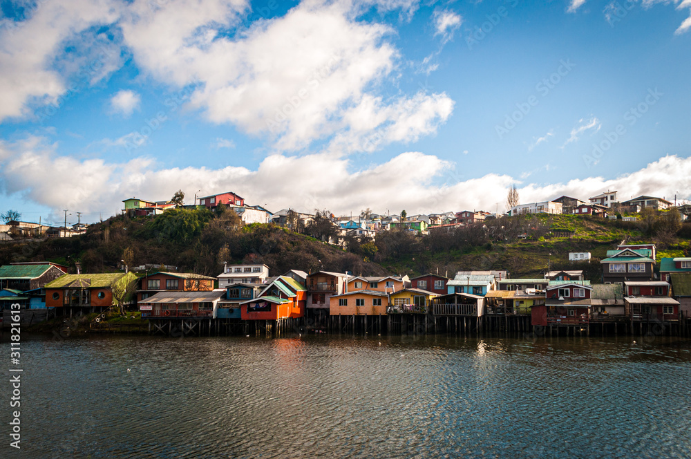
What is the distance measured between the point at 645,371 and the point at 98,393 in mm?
37659

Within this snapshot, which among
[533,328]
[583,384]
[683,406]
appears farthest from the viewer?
[533,328]

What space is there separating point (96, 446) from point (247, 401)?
8290 millimetres

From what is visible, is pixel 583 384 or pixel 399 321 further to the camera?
pixel 399 321

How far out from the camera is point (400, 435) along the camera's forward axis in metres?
21.1

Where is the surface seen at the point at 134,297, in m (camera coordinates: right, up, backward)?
(-29.73, -9.58, -60.25)

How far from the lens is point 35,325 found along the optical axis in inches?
2212

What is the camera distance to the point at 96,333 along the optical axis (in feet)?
171

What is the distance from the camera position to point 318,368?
110 ft

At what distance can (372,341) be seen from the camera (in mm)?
45531

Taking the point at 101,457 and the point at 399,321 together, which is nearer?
the point at 101,457

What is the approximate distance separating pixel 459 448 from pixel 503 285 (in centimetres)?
4407

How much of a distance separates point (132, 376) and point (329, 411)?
16.5 meters

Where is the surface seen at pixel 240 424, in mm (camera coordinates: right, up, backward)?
(-5471, -10165, -22359)

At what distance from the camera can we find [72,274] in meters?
62.3

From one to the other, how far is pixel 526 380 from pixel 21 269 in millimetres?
70668

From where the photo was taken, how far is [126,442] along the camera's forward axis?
2009cm

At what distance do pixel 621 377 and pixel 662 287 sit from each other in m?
27.5

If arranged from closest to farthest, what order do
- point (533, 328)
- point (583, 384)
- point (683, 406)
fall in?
point (683, 406)
point (583, 384)
point (533, 328)

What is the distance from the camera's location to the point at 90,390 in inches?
1104

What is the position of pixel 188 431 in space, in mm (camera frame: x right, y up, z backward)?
(-7807, -10038, -21250)

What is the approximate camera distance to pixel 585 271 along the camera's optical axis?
241 feet

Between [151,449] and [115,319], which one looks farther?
[115,319]
